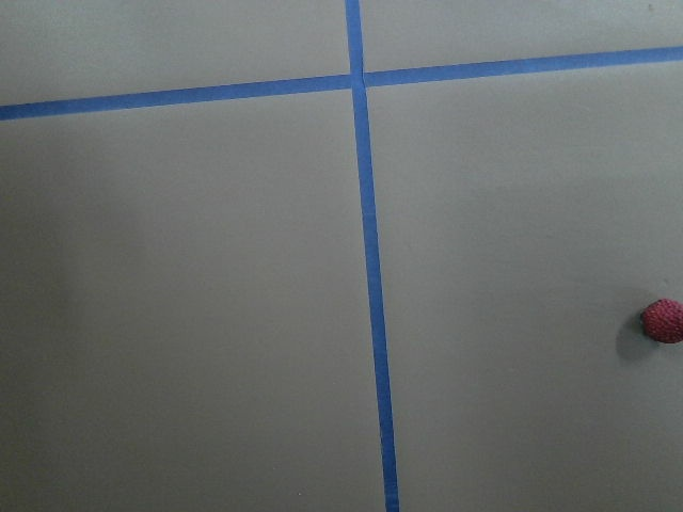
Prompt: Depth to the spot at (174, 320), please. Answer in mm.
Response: around 357 mm

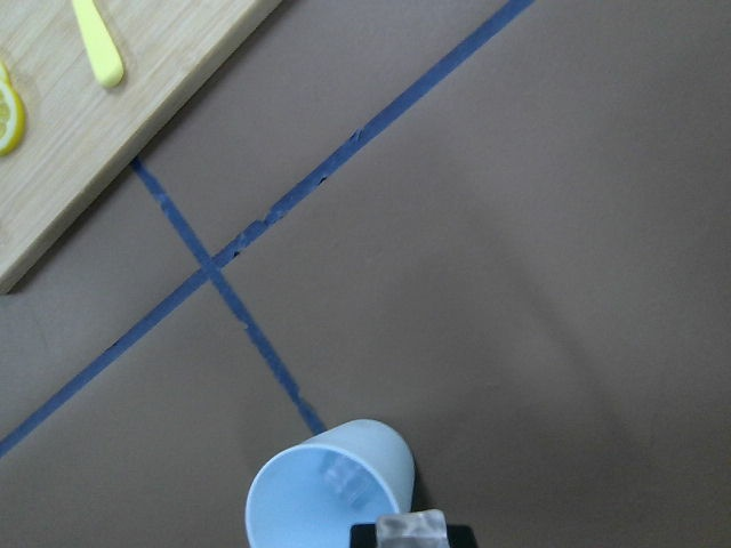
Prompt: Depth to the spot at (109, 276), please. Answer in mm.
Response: around 375 mm

